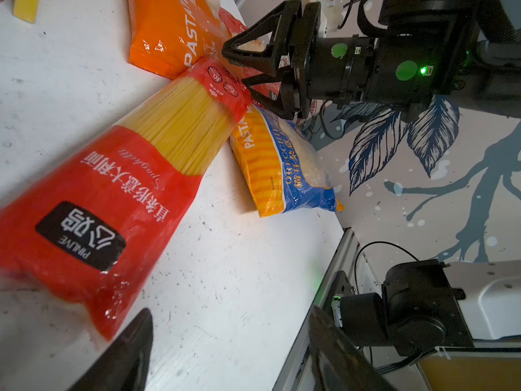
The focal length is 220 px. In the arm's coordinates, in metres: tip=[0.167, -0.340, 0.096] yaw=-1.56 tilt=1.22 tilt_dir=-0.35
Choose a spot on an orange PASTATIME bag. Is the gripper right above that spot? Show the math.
Orange PASTATIME bag: at (177, 30)
Going straight down, the gripper lands at: (133, 331)
Offset right in the image ≈ -0.038 m (as if seen from straight overhead; perspective puts the point's pixel right of the landing spot)
Offset up in the image ≈ 0.279 m
Image right, in the arm's axes = (cos(yaw), sin(yaw)) = (cos(-1.56), sin(-1.56)) = (0.011, -1.000)
Image up, in the arm's axes = (-sin(yaw), cos(yaw)) = (1.000, 0.011)
Move = offset right × image right + offset up × image up = -0.038 × (0.011, -1.000) + 0.279 × (1.000, 0.011) = (0.279, 0.041) m
Target = tip + move = (0.167, -0.340) + (0.279, 0.041) = (0.446, -0.299) m
Distance to move = √(0.279² + 0.041²) = 0.282 m
Lined up (within 0.02 m)? 0.282 ≥ 0.02, so no
